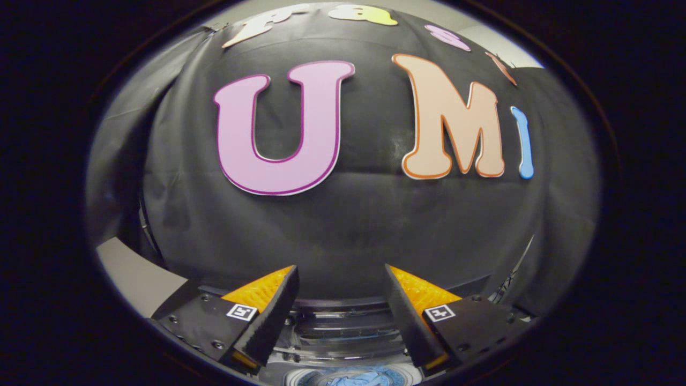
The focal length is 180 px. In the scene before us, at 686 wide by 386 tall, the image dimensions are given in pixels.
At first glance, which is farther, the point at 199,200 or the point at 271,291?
the point at 199,200

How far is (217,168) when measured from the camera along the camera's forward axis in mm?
269

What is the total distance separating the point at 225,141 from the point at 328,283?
390mm

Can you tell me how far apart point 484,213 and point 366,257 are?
300 millimetres

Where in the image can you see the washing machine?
(343, 334)

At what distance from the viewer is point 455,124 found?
26.5 cm

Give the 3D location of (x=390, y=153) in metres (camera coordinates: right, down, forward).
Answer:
(0.074, -0.089, 0.278)

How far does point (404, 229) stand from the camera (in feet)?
1.024

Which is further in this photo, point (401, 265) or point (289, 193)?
point (401, 265)

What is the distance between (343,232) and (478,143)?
13.87 inches

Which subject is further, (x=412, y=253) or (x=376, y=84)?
(x=412, y=253)

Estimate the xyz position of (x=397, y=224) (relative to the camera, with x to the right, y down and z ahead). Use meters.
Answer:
(0.094, 0.052, 0.309)

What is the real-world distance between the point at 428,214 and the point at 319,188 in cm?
20.9

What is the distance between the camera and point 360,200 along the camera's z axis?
0.294 m

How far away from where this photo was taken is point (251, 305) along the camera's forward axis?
2.87 inches

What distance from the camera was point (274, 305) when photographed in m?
0.078

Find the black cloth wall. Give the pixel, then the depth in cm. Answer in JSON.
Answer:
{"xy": [348, 225], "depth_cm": 30.4}

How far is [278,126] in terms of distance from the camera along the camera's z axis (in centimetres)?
26.1

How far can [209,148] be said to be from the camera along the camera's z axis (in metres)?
0.259
